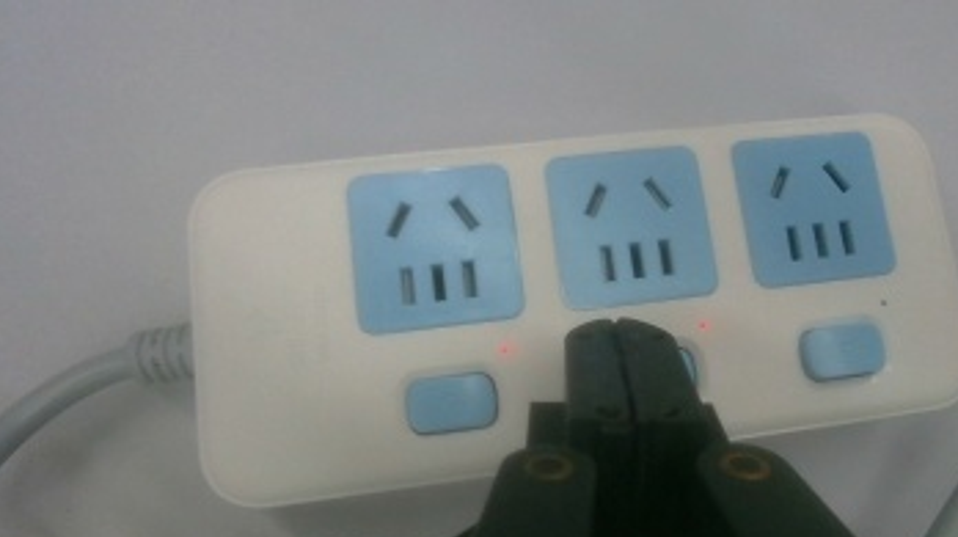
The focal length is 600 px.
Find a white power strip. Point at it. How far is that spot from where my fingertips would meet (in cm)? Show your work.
Where the fingertips would meet: at (607, 365), depth ≈ 11.2 cm
White power strip: at (584, 296), depth ≈ 12.6 cm
Ahead = object depth - fingertip depth = 12.6 - 11.2 = 1.4 cm
Right of the fingertips ≈ -0.4 cm
Down from the fingertips ≈ -1.4 cm
Total distance = sqrt(ahead^2 + right^2 + down^2) = sqrt(1.4^2 + (-0.4)^2 + (-1.4)^2) = 2.0 cm
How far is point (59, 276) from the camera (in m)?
0.146
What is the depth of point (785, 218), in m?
0.133
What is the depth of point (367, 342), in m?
0.121
